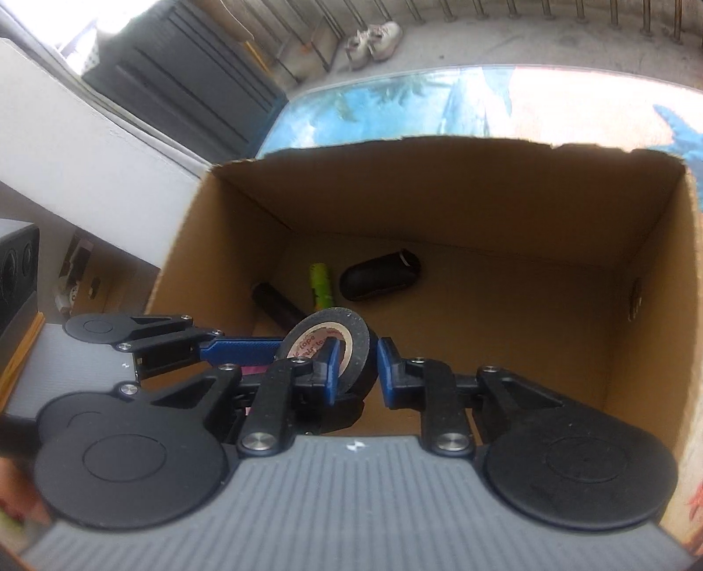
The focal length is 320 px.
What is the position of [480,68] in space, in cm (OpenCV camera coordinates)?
(14.1, -22.8, 30.3)

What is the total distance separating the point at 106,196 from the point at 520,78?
98.2 centimetres

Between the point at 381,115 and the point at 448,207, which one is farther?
the point at 381,115

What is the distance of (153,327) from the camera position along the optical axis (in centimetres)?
18.0

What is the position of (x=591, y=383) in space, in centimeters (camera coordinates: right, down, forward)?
(14.8, 7.2, 15.7)

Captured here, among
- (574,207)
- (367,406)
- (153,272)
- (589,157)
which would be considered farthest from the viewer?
(153,272)

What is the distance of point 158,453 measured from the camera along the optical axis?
0.154 ft

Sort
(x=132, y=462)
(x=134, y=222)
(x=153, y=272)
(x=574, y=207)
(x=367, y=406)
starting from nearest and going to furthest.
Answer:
1. (x=132, y=462)
2. (x=574, y=207)
3. (x=367, y=406)
4. (x=134, y=222)
5. (x=153, y=272)

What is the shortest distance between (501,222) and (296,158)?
12.7 cm

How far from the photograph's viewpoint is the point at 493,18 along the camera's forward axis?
3.299 ft

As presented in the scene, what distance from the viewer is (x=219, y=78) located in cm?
94.7

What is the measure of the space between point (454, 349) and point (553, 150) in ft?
0.483

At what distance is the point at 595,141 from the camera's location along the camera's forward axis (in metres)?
0.210

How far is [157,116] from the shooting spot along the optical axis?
2.754 feet

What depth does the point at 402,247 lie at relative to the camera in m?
0.255

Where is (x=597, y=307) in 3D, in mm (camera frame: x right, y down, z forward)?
(158, 25, 171)

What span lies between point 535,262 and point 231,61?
1.210m

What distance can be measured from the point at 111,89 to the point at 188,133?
0.330m

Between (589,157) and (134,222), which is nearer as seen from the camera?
(589,157)

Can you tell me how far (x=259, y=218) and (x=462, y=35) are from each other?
129.1 centimetres

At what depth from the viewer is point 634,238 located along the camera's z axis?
0.127 m

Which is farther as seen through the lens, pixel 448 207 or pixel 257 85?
pixel 257 85

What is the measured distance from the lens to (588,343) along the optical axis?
167 mm
